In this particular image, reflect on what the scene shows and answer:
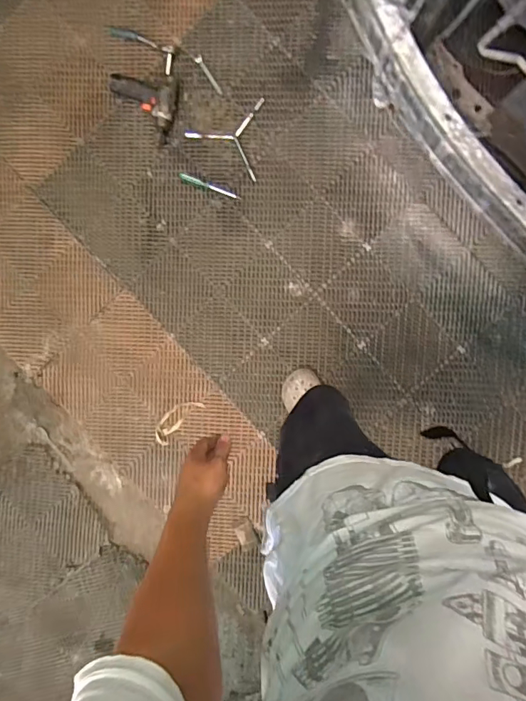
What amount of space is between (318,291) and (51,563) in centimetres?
119.3

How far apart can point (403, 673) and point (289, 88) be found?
140.0 centimetres

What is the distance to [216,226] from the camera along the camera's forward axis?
1.344m

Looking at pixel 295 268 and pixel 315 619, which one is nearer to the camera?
pixel 315 619

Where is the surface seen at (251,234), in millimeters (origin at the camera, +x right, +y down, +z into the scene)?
(-32, -338, 1342)

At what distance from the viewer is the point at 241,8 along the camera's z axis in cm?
128.9

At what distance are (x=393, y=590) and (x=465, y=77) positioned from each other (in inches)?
45.23

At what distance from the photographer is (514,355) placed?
4.310ft

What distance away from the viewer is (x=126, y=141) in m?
1.339

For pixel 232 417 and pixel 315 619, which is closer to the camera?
pixel 315 619

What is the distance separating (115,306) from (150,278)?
13.6cm

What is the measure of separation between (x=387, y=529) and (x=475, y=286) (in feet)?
3.627

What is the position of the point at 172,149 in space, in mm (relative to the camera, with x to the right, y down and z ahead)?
(-257, -575, 1322)

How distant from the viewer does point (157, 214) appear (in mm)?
1349

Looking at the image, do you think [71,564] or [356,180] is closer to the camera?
[356,180]

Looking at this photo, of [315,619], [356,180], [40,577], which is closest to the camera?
[315,619]

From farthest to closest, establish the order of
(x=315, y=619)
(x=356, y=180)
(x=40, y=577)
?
(x=40, y=577) > (x=356, y=180) > (x=315, y=619)

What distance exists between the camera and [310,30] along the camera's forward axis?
1.268m

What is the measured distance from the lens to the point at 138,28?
1294 mm

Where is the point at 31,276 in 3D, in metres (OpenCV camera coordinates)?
(-0.692, -0.222, 1.382)

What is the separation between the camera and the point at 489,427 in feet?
4.380

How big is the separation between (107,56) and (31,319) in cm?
79.0

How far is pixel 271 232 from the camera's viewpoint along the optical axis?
1.336 metres
